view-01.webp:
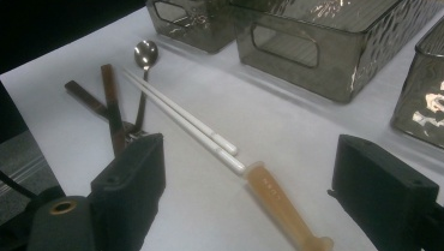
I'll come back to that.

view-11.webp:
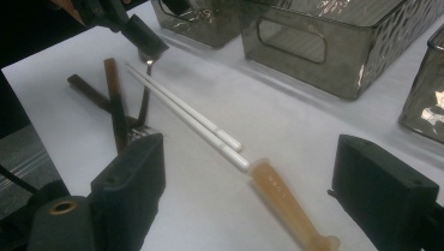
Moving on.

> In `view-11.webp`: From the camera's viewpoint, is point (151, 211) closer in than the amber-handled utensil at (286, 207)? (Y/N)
Y
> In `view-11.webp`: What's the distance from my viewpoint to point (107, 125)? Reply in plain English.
The estimated depth of point (107, 125) from the camera is 29.5 centimetres.
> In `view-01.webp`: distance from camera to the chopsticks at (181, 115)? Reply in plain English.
The distance between the lens and the chopsticks at (181, 115) is 29.1 centimetres.
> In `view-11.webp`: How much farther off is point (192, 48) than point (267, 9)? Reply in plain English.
Depth-wise, point (192, 48) exceeds point (267, 9) by 12.0 centimetres.
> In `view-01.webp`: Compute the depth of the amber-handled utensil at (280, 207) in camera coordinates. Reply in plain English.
The depth of the amber-handled utensil at (280, 207) is 18.7 centimetres.
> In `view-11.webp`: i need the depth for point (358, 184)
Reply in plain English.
As far as I can tell, point (358, 184) is 8.4 centimetres from the camera.
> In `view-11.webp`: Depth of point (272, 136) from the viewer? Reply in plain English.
As far as I can tell, point (272, 136) is 24.1 centimetres from the camera.
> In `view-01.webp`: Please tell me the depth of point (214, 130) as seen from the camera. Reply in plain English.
The image puts point (214, 130) at a depth of 26.8 centimetres.
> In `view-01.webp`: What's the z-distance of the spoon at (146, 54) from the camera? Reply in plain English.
The estimated depth of the spoon at (146, 54) from the camera is 38.4 centimetres.
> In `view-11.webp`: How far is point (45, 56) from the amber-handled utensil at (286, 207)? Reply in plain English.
The real-world distance between point (45, 56) and the amber-handled utensil at (286, 207) is approximately 46.1 centimetres.
